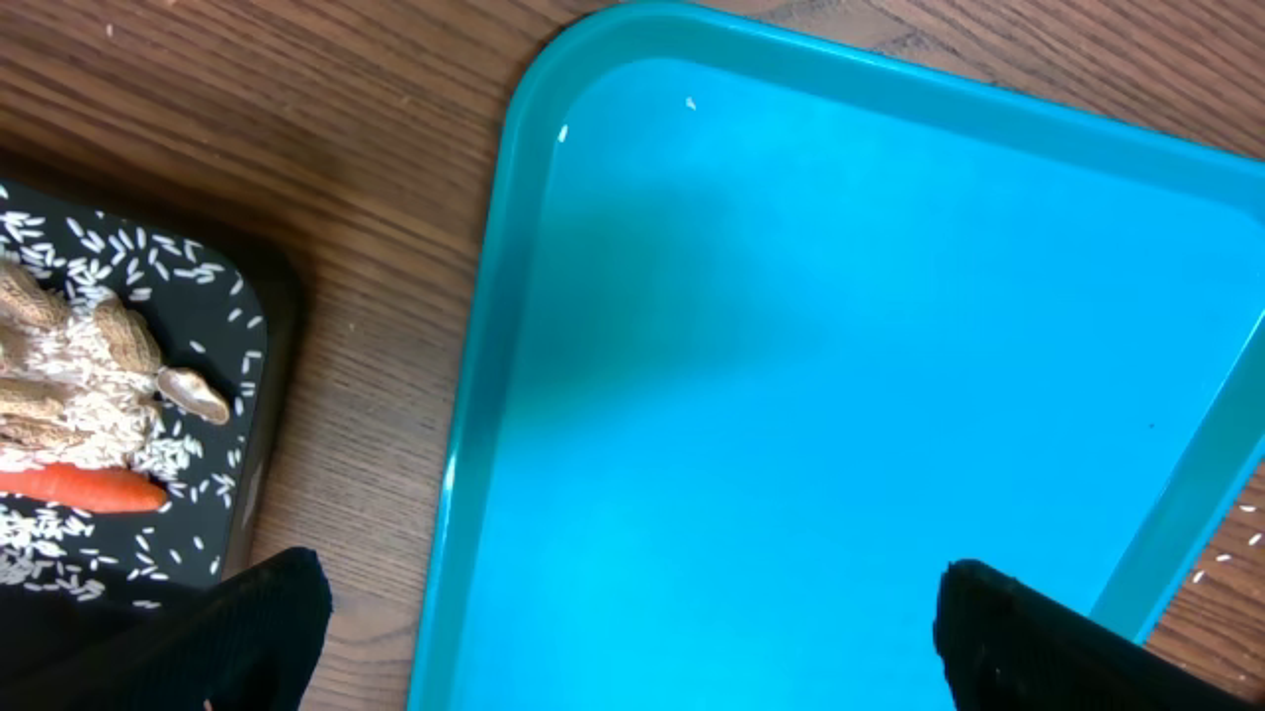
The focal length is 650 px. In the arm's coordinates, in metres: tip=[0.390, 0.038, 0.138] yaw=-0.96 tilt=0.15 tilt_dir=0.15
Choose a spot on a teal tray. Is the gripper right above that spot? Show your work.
Teal tray: pixel (866, 346)
Going straight down, the gripper lands at: (606, 326)
Offset right in the picture ≈ 0.097 m
Offset up in the picture ≈ -0.008 m
Picture right, in the arm's axes = (cos(yaw), sin(yaw)) = (cos(-0.96), sin(-0.96)) = (0.574, -0.819)
Picture up, in the arm's axes = (-sin(yaw), cos(yaw)) = (0.819, 0.574)
Move = offset right × picture right + offset up × picture up = 0.097 × (0.574, -0.819) + (-0.008) × (0.819, 0.574) = (0.049, -0.084) m
Goal = tip + move = (0.390, 0.038) + (0.049, -0.084) = (0.439, -0.046) m
Length of the move = √(0.049² + (-0.084)²) = 0.097 m
Lined up (within 0.02 m)? 0.097 ≥ 0.02, so no
